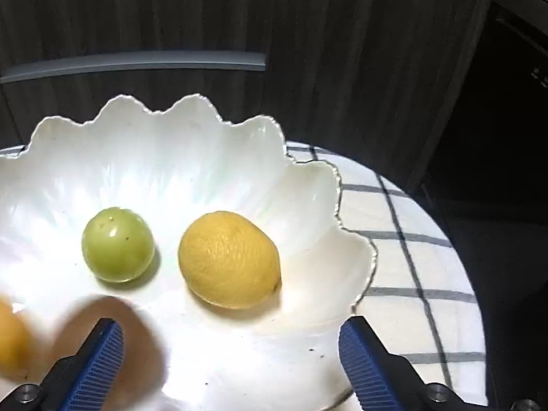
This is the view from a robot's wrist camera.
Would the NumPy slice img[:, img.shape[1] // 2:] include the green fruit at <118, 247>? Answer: no
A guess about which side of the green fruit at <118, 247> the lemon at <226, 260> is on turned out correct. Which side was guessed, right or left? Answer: right
